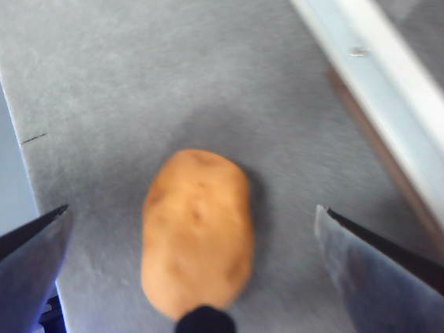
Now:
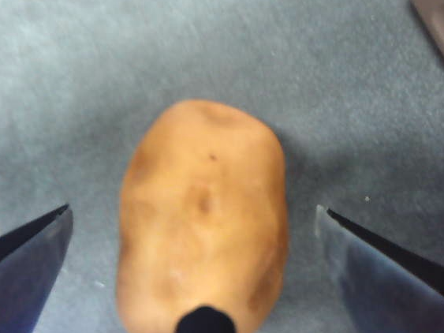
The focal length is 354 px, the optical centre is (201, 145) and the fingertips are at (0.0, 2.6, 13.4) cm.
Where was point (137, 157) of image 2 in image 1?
[153, 186]
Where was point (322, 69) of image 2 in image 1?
[275, 125]
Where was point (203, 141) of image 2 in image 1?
[195, 175]
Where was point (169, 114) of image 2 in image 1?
[173, 158]
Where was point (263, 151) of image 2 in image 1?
[233, 180]
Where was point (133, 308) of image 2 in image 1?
[153, 286]
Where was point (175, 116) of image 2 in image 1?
[177, 159]
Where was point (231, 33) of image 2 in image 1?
[213, 103]
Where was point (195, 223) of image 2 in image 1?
[191, 227]
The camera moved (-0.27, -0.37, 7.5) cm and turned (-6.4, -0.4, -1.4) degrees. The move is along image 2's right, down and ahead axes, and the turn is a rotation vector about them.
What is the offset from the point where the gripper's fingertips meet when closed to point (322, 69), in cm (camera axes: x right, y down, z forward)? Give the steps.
Match in image 1: (275, 125)
Lens distortion: small
Corrected for the turn = (275, 125) rotated by (6.4, 0.4, 1.4) degrees = (279, 87)
Disparity in x = 279 − 322 = -43 px
Pixels from centre = 279 − 201 = 78 px
Depth = (focal length × move right − pixels from centre × move ahead) ÷ disparity = (354 × (-0.27) − 78 × 7.5) ÷ (-43) = (-95.58 − 585) ÷ (-43) = -680.58 ÷ (-43) = 15.8 cm
Right of the camera = (x − centre x) × depth ÷ focal length = (322 − 201) × 15.8 ÷ 354 = 5.4 cm
Down from the camera = (y − centre y) × depth ÷ focal length = (69 − 145) × 15.8 ÷ 354 = -3.4 cm
Offset = (right, down, depth) − fingertips = (5.4, -3.4, 15.8) − (0.0, 2.6, 13.4) = (5.4, -6.0, 2.4) cm
Between the fingers? no
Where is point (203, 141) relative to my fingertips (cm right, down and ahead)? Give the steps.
Match in image 1: (195, 175)
Lens distortion: small
Corrected for the turn = (195, 175) rotated by (6.4, 0.4, 1.4) degrees = (197, 135)
Disparity in x = 197 − 203 = -6 px, too small to triangulate
Estimated depth ≈ 11.5 cm
Right of the camera = (x − centre x) × depth ÷ focal length = (203 − 201) × 11.5 ÷ 354 = 0.1 cm
Down from the camera = (y − centre y) × depth ÷ focal length = (141 − 145) × 11.5 ÷ 354 = -0.1 cm
Offset = (right, down, depth) − fingertips = (0.1, -0.1, 11.5) − (0.0, 2.6, 13.4) = (0.1, -2.7, -1.9) cm
Between the fingers? no
